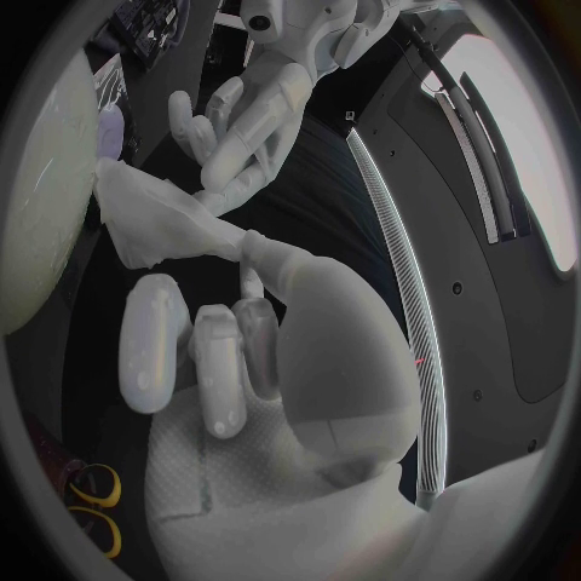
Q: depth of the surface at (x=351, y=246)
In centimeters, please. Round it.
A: 106 cm
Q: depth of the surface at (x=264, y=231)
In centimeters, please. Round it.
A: 76 cm
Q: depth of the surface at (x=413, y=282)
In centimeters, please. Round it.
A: 108 cm
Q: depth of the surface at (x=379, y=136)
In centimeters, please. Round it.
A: 144 cm
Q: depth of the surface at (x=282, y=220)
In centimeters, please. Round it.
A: 84 cm
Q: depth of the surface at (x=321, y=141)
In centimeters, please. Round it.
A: 145 cm
